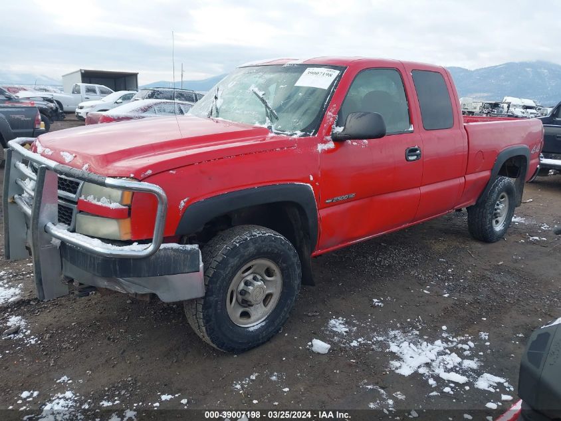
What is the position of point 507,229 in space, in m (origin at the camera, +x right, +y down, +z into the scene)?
(2.94, 0.25, 5.69)

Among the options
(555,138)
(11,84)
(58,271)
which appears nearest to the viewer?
(58,271)

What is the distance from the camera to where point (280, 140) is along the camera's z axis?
291 cm

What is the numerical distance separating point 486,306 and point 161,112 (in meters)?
9.00

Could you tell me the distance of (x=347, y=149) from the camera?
126 inches

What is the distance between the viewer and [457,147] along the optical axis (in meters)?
4.23

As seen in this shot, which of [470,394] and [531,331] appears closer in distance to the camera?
[470,394]

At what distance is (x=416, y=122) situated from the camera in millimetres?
3835

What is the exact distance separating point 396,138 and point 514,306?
174 centimetres

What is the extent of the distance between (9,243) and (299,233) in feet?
6.59

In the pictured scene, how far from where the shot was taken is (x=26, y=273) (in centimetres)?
400

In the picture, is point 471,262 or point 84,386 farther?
point 471,262

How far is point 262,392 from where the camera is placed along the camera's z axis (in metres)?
2.55

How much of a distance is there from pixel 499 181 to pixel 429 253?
114 centimetres

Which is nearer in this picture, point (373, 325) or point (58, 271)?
point (58, 271)

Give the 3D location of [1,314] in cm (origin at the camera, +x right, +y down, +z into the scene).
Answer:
(-209, 78, 330)

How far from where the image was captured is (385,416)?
2398 mm

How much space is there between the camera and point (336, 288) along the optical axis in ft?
12.9

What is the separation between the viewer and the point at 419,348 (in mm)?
3040

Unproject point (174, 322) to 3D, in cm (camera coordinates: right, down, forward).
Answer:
(-79, 84, 329)

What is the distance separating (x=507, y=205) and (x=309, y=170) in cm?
352

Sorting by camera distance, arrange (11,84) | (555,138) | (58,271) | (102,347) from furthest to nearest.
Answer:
(11,84)
(555,138)
(102,347)
(58,271)

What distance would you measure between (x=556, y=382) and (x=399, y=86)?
2.84 m
